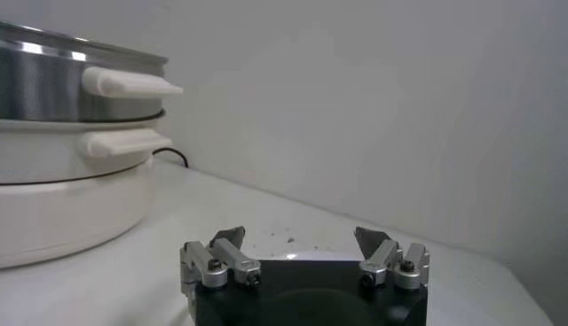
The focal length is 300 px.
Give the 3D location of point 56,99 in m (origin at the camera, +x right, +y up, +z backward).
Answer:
(-0.191, 0.055, -0.241)

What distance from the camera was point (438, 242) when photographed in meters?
0.51

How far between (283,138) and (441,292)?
1.164 ft

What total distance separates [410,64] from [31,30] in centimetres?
46.8

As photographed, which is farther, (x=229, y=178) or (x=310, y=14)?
(x=229, y=178)

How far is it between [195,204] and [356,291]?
389 millimetres

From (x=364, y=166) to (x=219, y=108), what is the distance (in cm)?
30.9

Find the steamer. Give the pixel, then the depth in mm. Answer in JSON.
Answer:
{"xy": [63, 89], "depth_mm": 242}

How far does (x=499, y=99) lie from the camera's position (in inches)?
17.39

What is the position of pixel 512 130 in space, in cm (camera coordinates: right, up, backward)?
(34.3, 5.5, -44.4)

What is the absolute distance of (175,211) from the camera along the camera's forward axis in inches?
17.69

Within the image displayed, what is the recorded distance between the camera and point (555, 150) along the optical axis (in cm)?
43.3

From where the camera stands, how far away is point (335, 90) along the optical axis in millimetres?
519

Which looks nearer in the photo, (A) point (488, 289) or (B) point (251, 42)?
(A) point (488, 289)

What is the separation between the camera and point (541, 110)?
1.403 ft

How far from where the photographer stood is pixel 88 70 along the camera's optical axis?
0.25 metres

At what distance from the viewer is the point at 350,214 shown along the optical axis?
55.8 cm

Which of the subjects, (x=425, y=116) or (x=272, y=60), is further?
(x=272, y=60)
